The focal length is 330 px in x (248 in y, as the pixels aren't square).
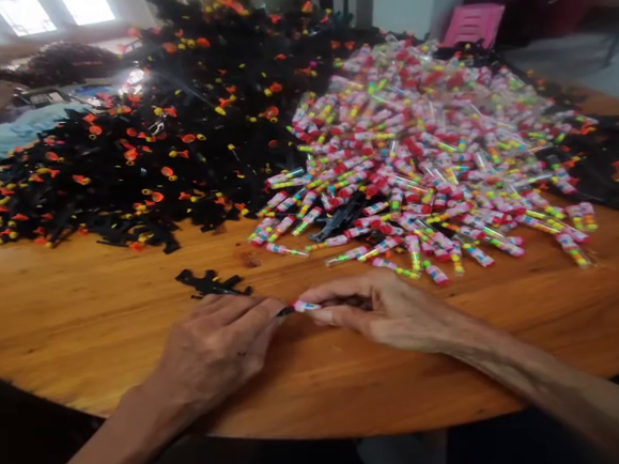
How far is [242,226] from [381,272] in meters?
0.245

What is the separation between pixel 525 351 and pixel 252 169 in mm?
381

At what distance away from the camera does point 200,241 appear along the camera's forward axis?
0.436 metres

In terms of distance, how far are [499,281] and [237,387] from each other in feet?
0.923

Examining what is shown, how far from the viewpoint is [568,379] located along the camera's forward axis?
0.707ft

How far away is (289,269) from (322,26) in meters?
0.520

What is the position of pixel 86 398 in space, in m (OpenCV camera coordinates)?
(-0.198, 0.195, 0.291)

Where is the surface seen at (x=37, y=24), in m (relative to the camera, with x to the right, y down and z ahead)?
(-4.334, -4.376, 5.194)

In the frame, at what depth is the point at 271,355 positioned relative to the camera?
307 mm

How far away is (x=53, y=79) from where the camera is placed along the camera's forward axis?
7.012ft

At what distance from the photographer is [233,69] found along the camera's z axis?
0.437 meters

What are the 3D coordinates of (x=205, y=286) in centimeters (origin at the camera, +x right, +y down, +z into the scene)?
(-11.7, 8.1, 37.1)

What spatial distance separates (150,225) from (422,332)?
1.251 ft

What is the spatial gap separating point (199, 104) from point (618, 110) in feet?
2.439

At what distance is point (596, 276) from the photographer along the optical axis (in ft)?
1.130

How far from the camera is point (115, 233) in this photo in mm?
448

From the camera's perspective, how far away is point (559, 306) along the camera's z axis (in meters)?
0.319

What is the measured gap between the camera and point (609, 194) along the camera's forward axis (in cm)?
42.5
